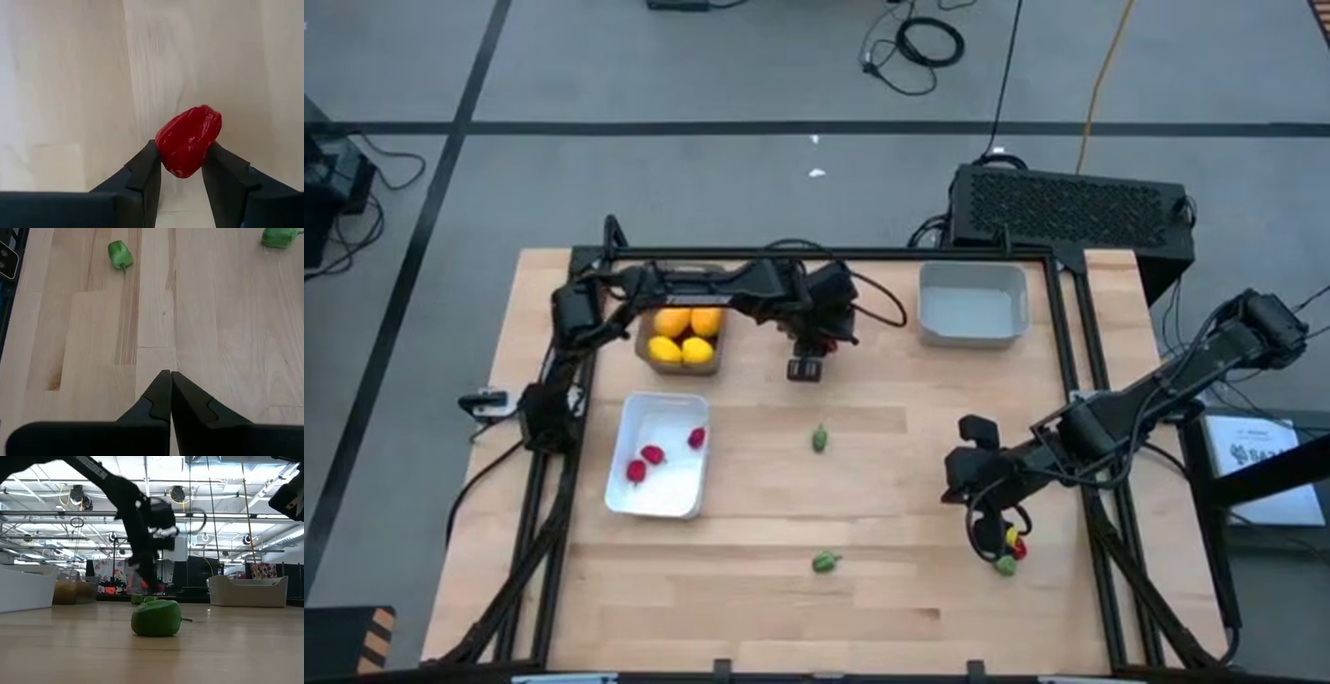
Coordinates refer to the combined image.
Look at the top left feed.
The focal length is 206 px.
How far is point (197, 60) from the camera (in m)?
0.137
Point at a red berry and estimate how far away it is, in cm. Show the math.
Pixel: (189, 141)
Edge pixels: (163, 164), (218, 112)
Size in the image = √((218 - 163)² + (164 - 112)²) = 76 px
Physical size ≈ 3.5 cm
Depth = focal length · physical size / size in the image = 206 · 3.5 / 76 = 9.5 cm
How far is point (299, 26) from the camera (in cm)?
12.6
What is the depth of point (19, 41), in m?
0.161
